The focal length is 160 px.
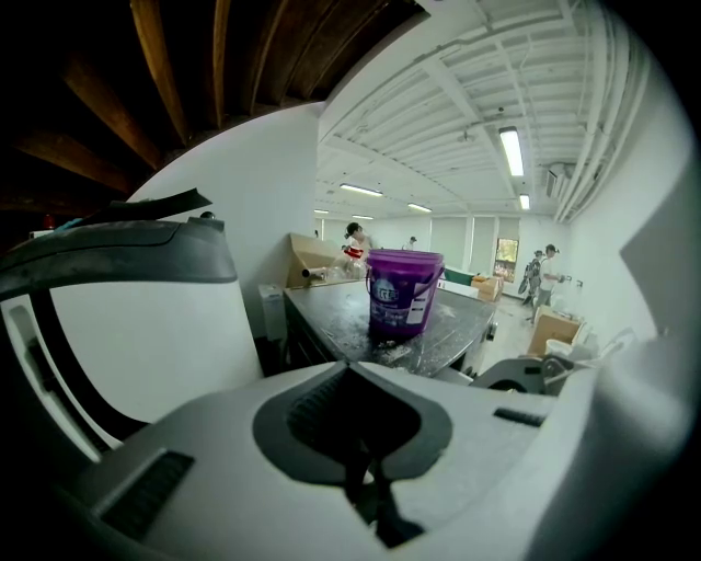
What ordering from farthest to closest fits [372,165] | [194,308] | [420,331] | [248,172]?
1. [372,165]
2. [248,172]
3. [420,331]
4. [194,308]

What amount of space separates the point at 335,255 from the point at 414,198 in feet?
13.36

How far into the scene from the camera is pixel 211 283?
0.20 metres

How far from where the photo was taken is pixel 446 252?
16.589ft

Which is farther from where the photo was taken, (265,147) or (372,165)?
(372,165)

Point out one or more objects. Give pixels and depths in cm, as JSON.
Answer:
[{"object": "bucket", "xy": [402, 290], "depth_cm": 28.9}]

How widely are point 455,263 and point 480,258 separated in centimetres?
83.8

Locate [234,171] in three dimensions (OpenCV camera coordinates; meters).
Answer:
(-0.874, -0.842, 0.995)

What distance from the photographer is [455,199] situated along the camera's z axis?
156.02 inches

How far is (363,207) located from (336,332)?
552.5cm

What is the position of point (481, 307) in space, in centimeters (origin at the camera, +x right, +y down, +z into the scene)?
(43.9, 9.0, 45.3)

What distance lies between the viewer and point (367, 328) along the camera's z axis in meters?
0.34

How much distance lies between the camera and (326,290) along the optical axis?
0.60 meters

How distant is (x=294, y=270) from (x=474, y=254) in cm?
564.6

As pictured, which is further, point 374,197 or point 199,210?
point 374,197

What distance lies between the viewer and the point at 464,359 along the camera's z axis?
0.861ft

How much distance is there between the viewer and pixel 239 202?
1090 millimetres

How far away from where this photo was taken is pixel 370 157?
2.29 metres
